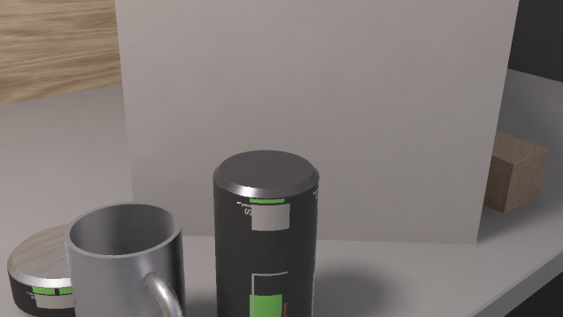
**Question:** From where the camera stands, is the mug at <126, 295> or the point at <538, 212> closer?
**Answer:** the mug at <126, 295>

**Question:** What is the depth value of the point at <143, 221>?
**Answer:** 0.402 m

**Question:** Which is closer to the camera if you compare the can at <265, 249> and the box at <513, 173>?
**Answer:** the can

**Question:** Depth estimate for the point at <80, 314>, please.
**Answer:** 0.366 m

**Question:** Quick one: depth of the point at <223, 268>?
**Answer:** 0.389 m

**Question:** Which is the more faraway one, the point at <173, 228> or the point at <289, 35>?
**Answer:** the point at <289, 35>

**Question:** The point at <299, 294> — depth?
**Answer:** 0.392 m

